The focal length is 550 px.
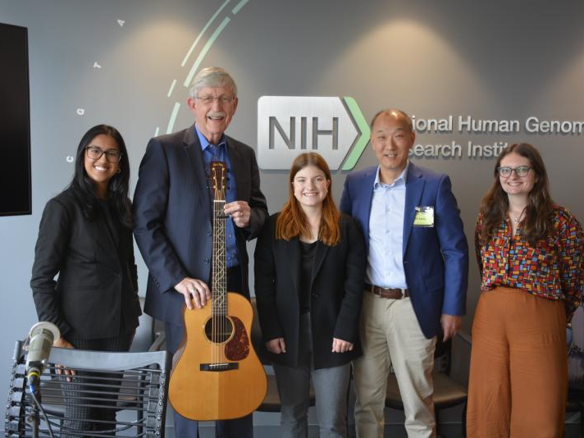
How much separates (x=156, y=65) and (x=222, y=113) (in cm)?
159

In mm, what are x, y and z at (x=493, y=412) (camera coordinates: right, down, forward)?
(1014, 977, 2751)

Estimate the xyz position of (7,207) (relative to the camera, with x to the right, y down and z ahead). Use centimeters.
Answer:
(-104, -4, 204)

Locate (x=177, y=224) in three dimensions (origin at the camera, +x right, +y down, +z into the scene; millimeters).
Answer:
(-528, 25, 2553)

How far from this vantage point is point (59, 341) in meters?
2.40

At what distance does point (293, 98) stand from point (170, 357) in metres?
2.45

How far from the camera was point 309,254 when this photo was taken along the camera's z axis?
8.63 ft

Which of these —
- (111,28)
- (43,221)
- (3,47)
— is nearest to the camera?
(3,47)

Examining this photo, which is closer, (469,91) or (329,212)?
(329,212)

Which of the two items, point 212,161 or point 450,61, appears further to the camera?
point 450,61

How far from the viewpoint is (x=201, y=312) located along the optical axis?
7.88 ft

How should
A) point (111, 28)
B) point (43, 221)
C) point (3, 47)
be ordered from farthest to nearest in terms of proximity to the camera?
1. point (111, 28)
2. point (43, 221)
3. point (3, 47)

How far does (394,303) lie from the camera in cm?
277

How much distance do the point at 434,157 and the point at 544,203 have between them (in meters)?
1.37

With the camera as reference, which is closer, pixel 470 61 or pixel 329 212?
pixel 329 212

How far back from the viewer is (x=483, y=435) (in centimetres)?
277

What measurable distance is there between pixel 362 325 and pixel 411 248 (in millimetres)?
479

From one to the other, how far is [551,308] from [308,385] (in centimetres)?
124

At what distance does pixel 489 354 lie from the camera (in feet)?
9.00

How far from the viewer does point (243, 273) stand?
265 cm

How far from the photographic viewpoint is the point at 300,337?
2611 millimetres

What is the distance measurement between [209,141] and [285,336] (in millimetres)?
1004

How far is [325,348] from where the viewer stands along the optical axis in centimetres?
261
